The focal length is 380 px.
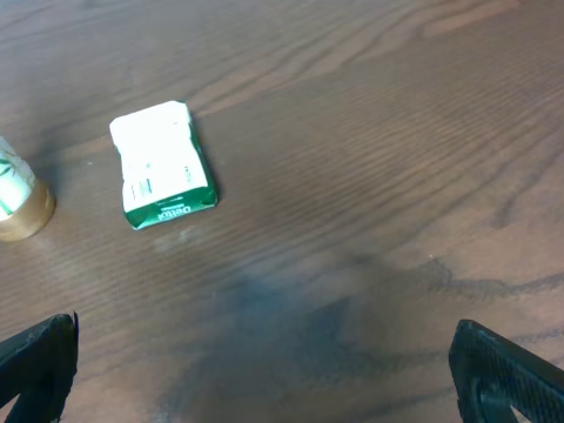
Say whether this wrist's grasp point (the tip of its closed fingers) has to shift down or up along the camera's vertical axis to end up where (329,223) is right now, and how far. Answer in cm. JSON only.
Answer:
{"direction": "up", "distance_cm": 2.7}

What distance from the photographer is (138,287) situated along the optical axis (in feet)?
0.732

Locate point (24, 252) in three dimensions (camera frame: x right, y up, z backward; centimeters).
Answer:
(-17.1, -2.7, -24.3)

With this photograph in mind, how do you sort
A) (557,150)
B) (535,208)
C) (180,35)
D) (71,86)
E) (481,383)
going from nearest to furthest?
(481,383) → (535,208) → (557,150) → (71,86) → (180,35)

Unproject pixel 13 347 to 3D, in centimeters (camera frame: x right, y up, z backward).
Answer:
(-5.3, -2.7, -7.1)

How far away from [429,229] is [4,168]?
0.835ft

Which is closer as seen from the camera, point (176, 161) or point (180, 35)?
point (176, 161)

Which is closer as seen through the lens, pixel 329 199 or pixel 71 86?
pixel 329 199

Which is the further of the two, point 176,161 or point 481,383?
point 176,161

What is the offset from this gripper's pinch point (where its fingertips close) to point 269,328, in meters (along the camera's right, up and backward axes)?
(-0.002, -0.028, -0.109)

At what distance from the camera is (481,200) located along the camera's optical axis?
0.239 metres

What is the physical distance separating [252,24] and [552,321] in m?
0.342

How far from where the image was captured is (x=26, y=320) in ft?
0.708

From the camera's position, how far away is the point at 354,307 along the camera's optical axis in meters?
0.207

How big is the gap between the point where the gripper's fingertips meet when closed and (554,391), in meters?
0.058

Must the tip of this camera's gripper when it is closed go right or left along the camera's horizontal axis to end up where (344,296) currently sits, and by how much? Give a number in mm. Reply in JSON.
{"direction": "right", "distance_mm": 39}

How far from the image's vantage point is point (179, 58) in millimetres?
353

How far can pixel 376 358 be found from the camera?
0.192m

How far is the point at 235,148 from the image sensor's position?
28.0cm

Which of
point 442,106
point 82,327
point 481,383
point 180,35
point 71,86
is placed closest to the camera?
point 481,383

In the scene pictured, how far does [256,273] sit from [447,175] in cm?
13.8

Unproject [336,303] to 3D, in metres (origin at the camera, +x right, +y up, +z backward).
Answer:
(0.029, -0.050, -0.209)

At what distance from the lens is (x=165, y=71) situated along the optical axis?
0.343 metres

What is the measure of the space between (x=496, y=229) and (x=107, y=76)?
339mm

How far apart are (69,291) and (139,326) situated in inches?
2.09

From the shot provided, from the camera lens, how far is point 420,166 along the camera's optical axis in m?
0.258
